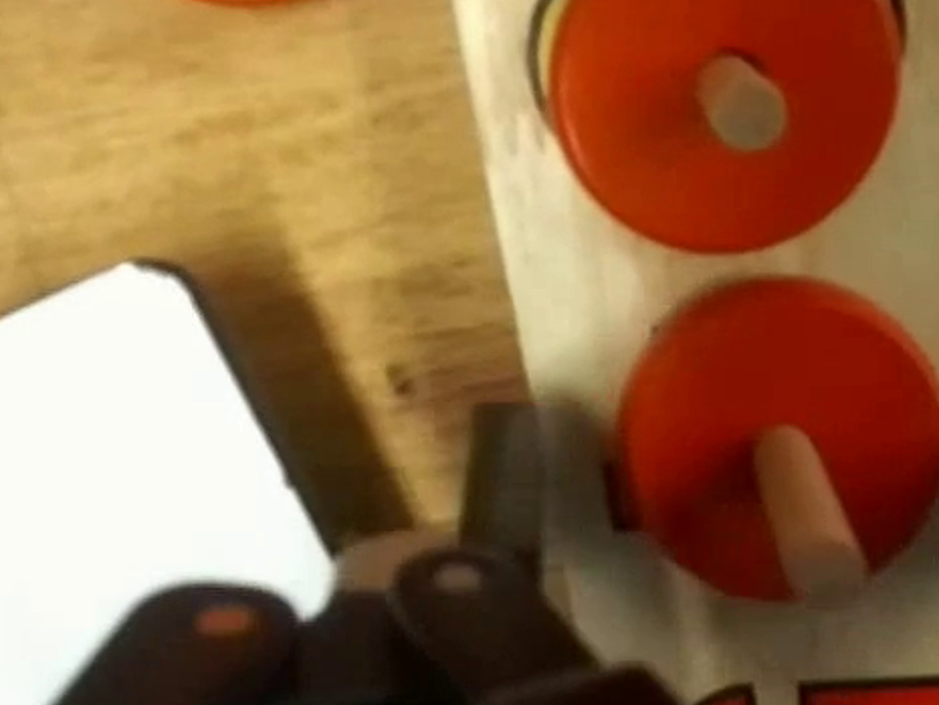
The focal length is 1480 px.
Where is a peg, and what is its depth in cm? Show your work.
Pixel: (802, 510)
Opposite edges: (771, 427), (834, 589)
Apparent span = sqrt((834 - 771)^2 + (589 - 427)^2) = 174 px
Physical span: about 1.7 cm
Distance from the camera = focal length * physical span / apparent span = 1480 * 1.7 / 174 = 14.5 cm
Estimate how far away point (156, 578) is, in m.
0.17
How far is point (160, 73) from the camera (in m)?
0.17
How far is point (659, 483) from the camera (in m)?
0.15
